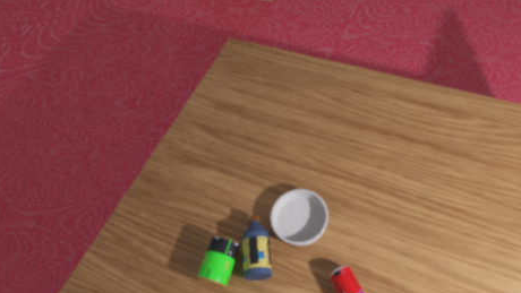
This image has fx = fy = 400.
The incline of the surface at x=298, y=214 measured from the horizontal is 0°.
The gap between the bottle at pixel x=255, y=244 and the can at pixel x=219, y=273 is 0.4 inches.
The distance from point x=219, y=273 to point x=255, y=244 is 4.2 inches.
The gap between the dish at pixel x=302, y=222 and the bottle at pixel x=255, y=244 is 0.7 inches.
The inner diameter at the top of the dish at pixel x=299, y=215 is 5.5 inches.
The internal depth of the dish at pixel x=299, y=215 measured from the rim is 1.3 inches.
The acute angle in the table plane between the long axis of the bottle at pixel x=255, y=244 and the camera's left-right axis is 86°.
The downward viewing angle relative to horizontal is 57°.
